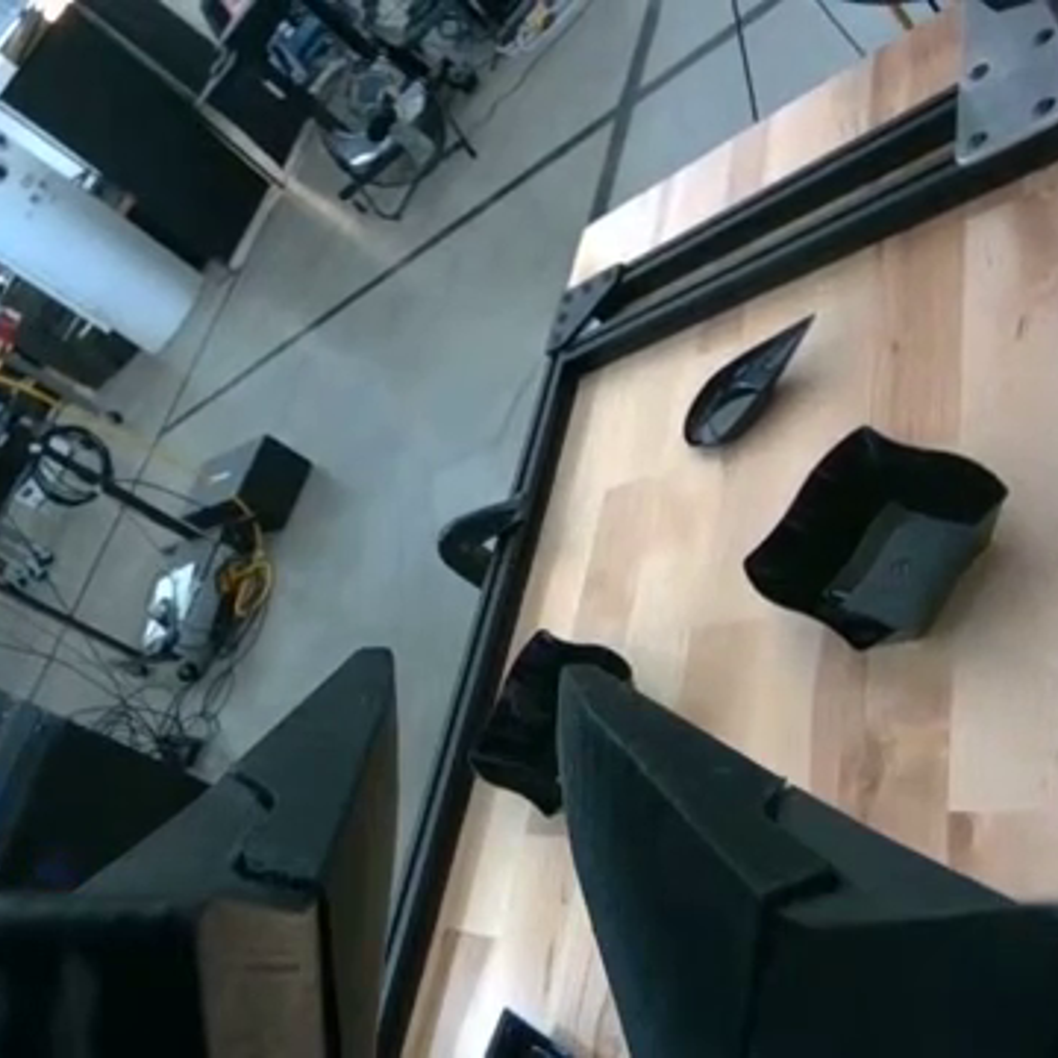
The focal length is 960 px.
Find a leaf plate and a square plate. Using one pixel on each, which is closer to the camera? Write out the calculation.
Leaf plate: pixel (750, 383), depth ≈ 53.1 cm
Square plate: pixel (877, 536), depth ≈ 42.6 cm
Compare the depths: 42.6 < 53.1
Answer: square plate
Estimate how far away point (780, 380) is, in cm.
53.5
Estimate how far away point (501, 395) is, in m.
2.744
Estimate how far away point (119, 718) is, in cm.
339.0
